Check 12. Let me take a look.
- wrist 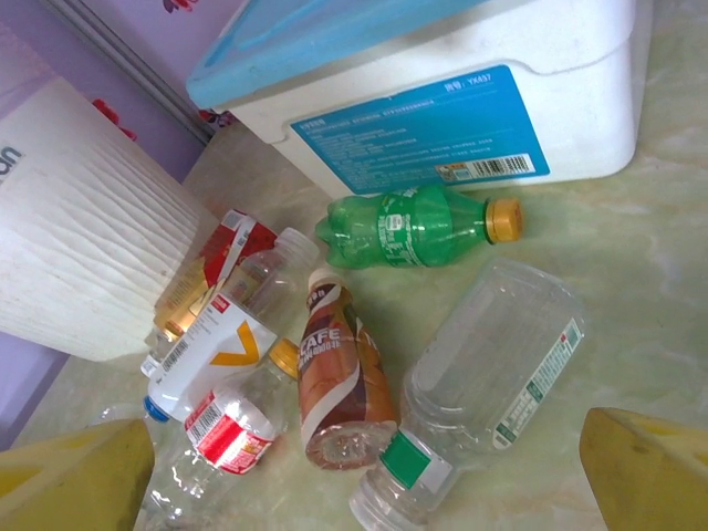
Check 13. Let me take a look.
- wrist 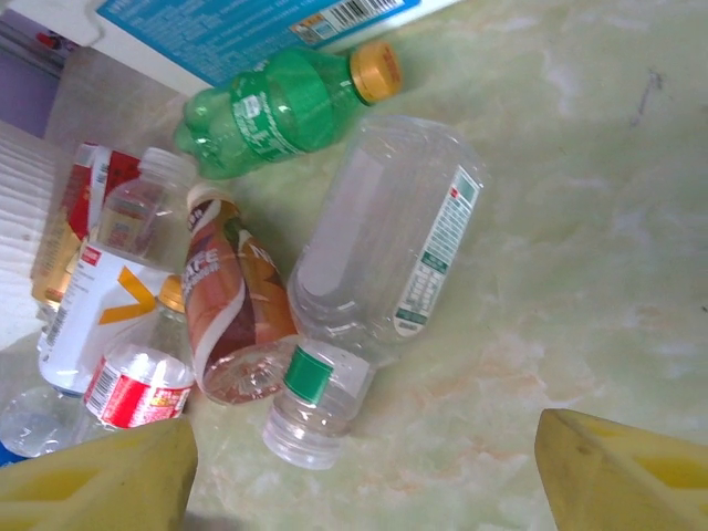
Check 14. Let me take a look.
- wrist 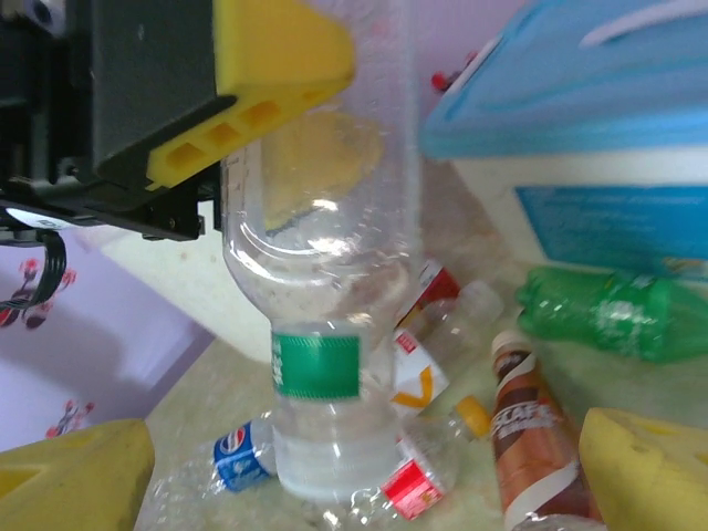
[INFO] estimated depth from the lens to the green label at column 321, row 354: 12.3 cm
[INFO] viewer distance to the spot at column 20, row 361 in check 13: 49.2 cm
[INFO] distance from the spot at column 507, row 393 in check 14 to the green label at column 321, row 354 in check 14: 23.2 cm
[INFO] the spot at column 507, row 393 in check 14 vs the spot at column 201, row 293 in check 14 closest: the spot at column 507, row 393 in check 14
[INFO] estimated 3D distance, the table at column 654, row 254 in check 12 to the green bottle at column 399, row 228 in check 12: 15.7 cm
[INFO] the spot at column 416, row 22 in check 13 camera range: 27.0 cm
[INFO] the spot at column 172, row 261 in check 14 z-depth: 38.8 cm
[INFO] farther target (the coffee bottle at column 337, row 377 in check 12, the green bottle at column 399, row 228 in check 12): the green bottle
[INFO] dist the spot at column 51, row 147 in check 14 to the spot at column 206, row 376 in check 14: 57.3 cm
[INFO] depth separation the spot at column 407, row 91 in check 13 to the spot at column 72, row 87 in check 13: 36.0 cm
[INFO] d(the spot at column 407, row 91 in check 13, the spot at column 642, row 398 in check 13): 20.2 cm
